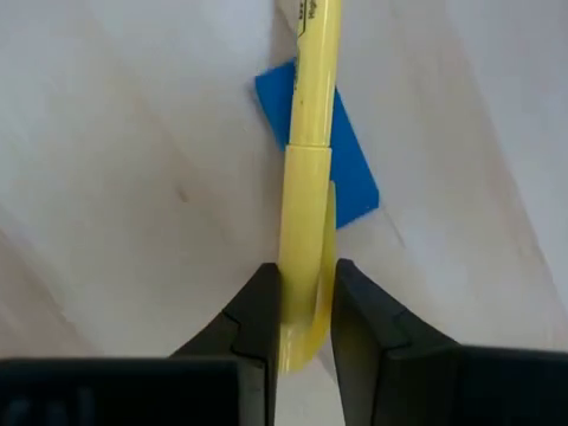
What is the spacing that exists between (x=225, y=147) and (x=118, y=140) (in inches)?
1.11

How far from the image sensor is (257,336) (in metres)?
0.066

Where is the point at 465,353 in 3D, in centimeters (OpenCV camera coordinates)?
(2.0, 1.6, 4.3)

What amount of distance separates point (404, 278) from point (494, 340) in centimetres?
5.0

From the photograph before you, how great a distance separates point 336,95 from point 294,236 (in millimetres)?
40

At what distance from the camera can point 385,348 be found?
6.2 centimetres

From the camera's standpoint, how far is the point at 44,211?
0.096 m

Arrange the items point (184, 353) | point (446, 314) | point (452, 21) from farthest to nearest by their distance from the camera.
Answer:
point (446, 314) → point (452, 21) → point (184, 353)

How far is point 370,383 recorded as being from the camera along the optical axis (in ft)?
0.223

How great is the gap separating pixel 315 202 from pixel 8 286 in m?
0.084

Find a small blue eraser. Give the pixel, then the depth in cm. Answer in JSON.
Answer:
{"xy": [347, 166], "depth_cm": 11.0}

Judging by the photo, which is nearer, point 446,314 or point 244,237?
point 244,237

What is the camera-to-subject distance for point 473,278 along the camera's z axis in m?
0.139

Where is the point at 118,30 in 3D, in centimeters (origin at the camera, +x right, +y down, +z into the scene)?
(-4.1, -4.6, 9.3)

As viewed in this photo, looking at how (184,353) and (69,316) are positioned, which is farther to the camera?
(69,316)

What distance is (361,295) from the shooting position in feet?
0.269

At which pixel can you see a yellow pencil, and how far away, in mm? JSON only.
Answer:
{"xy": [308, 141], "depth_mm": 94}

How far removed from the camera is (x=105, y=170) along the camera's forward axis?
0.098 m

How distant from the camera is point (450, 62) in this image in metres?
0.119
